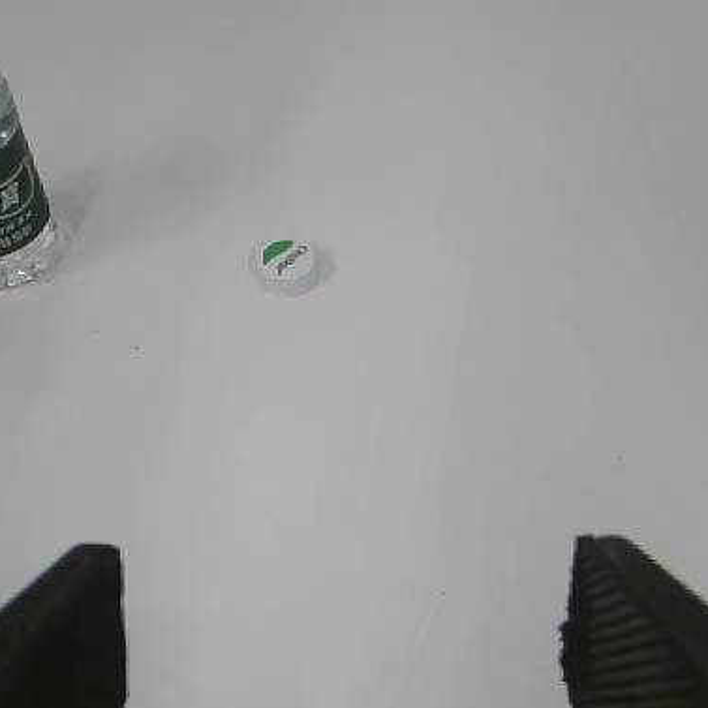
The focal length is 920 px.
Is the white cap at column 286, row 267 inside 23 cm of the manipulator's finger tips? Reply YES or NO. NO.
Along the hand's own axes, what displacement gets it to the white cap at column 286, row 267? Left 2.5 cm / down 4.7 cm / forward 34.4 cm.
